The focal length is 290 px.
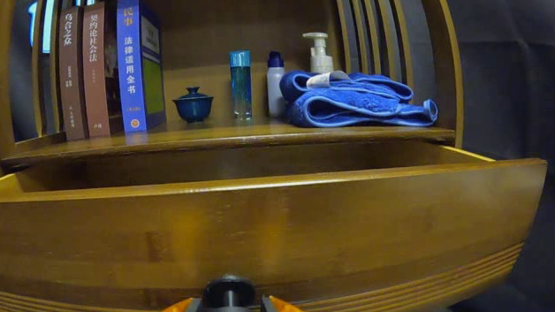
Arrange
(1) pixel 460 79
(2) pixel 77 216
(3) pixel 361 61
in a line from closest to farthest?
1. (2) pixel 77 216
2. (1) pixel 460 79
3. (3) pixel 361 61

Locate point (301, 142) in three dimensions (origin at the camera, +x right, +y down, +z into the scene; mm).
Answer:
(23, -14, 271)

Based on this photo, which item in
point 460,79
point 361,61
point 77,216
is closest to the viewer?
point 77,216

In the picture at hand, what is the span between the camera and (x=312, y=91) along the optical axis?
31.5 centimetres

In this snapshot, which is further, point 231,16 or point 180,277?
point 231,16

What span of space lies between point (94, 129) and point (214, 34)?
0.331 m

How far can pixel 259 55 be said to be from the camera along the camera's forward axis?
570 millimetres

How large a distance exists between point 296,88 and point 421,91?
646 mm

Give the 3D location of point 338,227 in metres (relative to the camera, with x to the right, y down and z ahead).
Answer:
(0.033, 0.042, 0.146)

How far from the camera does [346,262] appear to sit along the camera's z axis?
0.489ft

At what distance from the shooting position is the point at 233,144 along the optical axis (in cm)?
25.7

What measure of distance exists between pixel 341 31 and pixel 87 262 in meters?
0.637

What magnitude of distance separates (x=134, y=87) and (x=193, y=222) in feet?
1.184

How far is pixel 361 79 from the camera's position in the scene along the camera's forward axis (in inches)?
13.72

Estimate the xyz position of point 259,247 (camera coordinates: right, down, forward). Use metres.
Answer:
(-0.008, 0.053, 0.139)

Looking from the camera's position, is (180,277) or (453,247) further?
(453,247)

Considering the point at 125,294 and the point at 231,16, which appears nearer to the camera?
the point at 125,294

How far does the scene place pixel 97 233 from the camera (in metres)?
0.124

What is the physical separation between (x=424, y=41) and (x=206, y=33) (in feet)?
2.243

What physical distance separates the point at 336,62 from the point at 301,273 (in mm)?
559

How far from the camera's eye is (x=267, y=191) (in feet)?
0.452

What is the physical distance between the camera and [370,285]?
0.153 meters

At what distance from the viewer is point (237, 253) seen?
13.8cm
